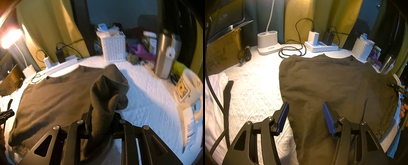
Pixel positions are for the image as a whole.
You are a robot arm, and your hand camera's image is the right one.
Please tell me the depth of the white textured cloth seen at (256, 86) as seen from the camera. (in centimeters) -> I'd estimate 16.7 cm.
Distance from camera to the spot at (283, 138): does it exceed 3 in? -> yes
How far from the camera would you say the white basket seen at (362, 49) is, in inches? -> Approximately 13.3 in.
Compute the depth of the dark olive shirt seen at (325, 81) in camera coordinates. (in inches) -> Maybe 7.7 in.
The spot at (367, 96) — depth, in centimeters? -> Depth: 19.8 cm.
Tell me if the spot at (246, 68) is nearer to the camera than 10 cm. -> no
